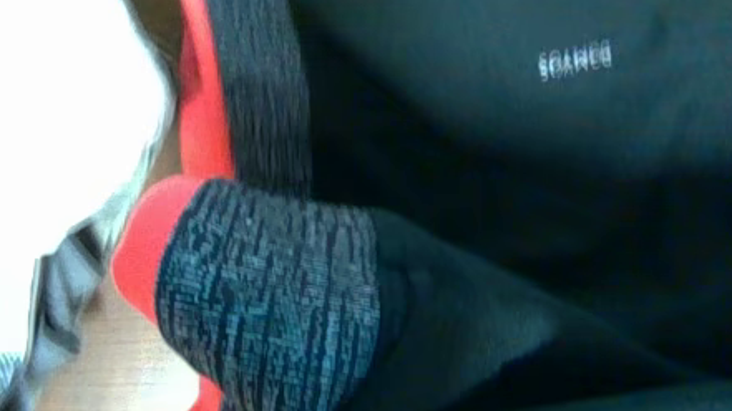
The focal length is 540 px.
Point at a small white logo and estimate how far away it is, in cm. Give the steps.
Pixel: (563, 63)
Edge pixels: (540, 68), (612, 53)
Apparent span = √((612 − 540)² + (68 − 53)²) = 74 px
True span ≈ 3.3 cm
Distance from the camera = focal length × true span / apparent span = 540 × 3.3 / 74 = 24.1 cm
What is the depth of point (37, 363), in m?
0.217
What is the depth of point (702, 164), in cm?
24.0
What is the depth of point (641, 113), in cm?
24.5
